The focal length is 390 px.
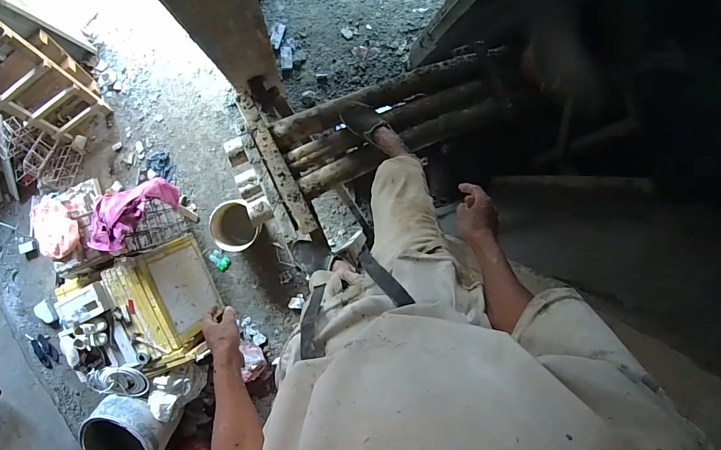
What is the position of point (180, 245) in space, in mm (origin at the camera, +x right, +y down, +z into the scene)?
(-1245, 126, 2503)

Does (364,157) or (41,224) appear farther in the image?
(41,224)

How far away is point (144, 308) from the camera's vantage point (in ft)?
6.846

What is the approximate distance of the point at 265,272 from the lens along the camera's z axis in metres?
2.759

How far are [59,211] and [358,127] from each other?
189.4 cm

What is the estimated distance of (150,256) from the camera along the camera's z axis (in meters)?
2.190

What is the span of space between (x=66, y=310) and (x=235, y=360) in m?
2.148

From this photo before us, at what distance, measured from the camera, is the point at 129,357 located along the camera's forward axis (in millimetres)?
2080

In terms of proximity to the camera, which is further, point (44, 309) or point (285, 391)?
point (44, 309)

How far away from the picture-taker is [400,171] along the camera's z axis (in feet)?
2.770

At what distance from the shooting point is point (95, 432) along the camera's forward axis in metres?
1.928

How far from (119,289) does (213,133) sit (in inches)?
51.03

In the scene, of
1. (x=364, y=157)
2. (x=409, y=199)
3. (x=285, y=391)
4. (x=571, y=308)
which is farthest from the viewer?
(x=364, y=157)

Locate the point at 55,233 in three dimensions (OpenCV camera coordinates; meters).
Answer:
(-1.771, 0.009, 1.775)

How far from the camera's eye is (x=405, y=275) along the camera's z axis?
0.528 meters

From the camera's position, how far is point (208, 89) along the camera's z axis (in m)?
2.673

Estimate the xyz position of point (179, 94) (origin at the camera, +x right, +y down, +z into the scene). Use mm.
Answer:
(-1350, -1024, 2627)

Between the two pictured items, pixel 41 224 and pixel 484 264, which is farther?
pixel 41 224

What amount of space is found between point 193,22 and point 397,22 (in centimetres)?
251.2

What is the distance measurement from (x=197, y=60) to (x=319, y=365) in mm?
2892

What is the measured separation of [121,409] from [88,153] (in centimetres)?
203.1

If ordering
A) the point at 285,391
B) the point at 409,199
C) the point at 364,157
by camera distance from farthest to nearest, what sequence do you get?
the point at 364,157 → the point at 409,199 → the point at 285,391

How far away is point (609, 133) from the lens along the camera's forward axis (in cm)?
187.9
